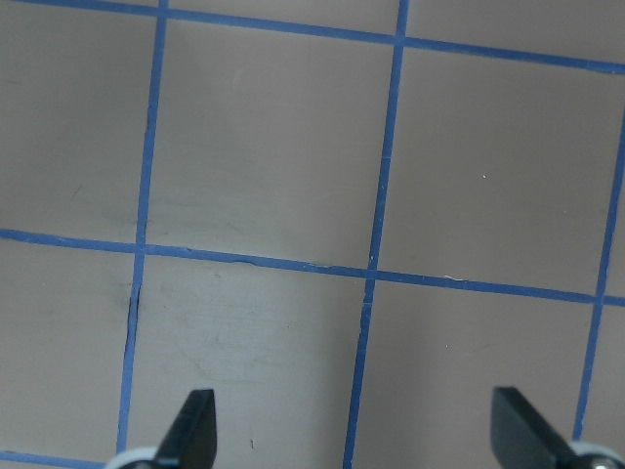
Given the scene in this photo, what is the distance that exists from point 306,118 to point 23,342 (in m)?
0.38

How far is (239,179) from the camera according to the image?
0.46 meters

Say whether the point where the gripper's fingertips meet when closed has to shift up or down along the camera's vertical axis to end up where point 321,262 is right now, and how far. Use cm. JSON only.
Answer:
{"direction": "up", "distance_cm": 2.9}

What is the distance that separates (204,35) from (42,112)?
0.601ft

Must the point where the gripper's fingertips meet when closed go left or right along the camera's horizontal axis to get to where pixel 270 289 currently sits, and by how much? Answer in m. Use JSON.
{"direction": "left", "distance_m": 0.061}

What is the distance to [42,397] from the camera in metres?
0.47

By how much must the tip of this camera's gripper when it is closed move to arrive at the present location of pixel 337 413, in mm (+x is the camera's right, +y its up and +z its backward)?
(10, -132, -318)

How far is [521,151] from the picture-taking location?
0.47m

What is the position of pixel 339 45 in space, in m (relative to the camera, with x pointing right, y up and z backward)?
(0.023, 0.191, -0.457)

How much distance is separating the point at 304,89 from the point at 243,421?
35.2 cm

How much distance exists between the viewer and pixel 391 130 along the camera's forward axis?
0.46m

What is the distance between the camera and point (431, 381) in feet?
1.57

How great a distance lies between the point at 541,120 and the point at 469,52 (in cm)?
10.2

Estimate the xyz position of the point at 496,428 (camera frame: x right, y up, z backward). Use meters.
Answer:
(0.057, -0.061, -0.142)

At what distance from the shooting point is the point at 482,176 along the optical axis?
18.35 inches

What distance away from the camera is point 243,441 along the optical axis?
0.48m

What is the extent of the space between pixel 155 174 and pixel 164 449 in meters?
0.39

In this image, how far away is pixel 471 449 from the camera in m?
0.48

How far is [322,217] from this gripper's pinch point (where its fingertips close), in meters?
0.32

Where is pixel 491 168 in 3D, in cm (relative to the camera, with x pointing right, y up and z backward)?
(18.0, 6.7, -46.6)

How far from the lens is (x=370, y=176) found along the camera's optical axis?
0.47 metres

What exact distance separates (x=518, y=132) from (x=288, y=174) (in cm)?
24.0
